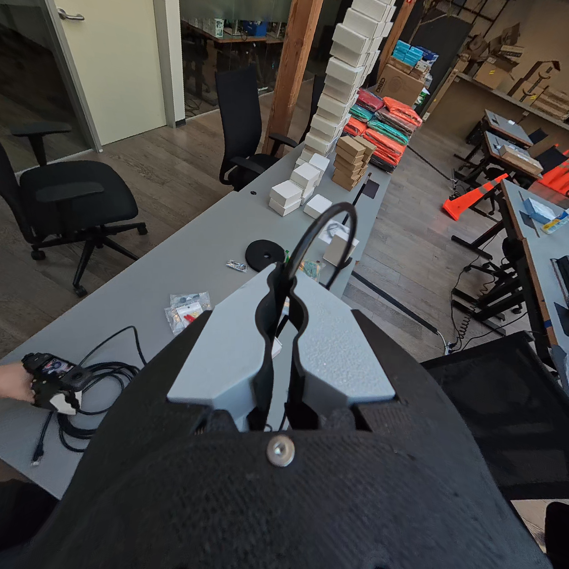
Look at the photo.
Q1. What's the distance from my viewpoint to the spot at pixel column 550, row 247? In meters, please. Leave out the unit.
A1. 1.864

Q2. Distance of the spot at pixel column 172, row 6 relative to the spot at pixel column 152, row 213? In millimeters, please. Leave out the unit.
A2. 1900

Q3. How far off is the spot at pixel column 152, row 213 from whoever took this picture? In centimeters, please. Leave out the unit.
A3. 200.7

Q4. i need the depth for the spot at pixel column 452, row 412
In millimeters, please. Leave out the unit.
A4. 61

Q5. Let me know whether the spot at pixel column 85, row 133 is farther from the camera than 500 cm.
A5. no

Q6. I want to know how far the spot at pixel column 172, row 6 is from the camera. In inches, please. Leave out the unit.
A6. 84.1

